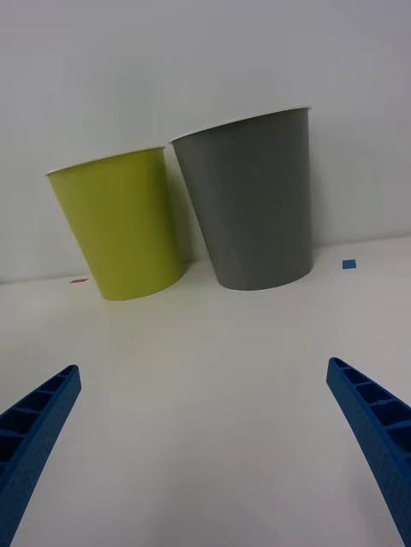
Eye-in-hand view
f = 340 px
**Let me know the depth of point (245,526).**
roughly 18.7 cm

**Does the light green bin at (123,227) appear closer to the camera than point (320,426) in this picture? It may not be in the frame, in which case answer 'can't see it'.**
no

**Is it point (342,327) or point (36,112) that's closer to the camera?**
point (342,327)

